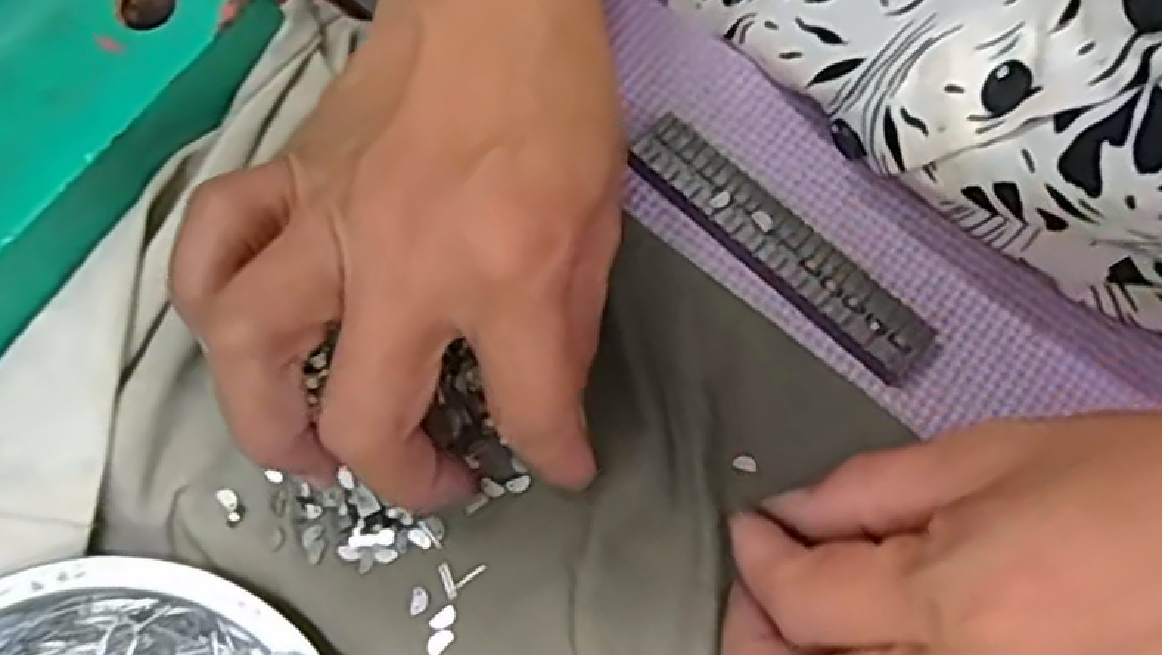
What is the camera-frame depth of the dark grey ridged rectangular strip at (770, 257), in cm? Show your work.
Edge pixels: (642, 133), (918, 363)
Actual span across the view ≈ 10.2 cm
Span in the image = √((918 − 642)² + (363 − 133)²) = 359 px
Focal length ≈ 1000 px
Distance = focal length × actual span / span in the image = 1000 × 10.2 / 359 = 28.4 cm
